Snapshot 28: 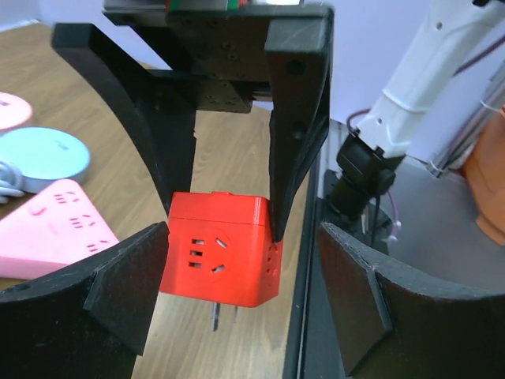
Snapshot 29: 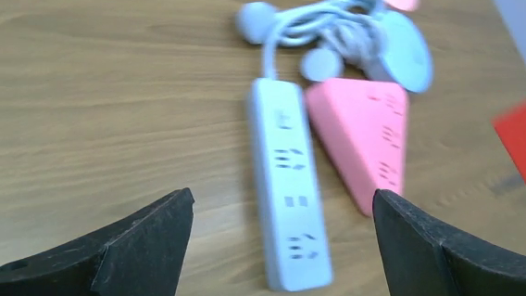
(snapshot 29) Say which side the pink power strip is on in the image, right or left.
right
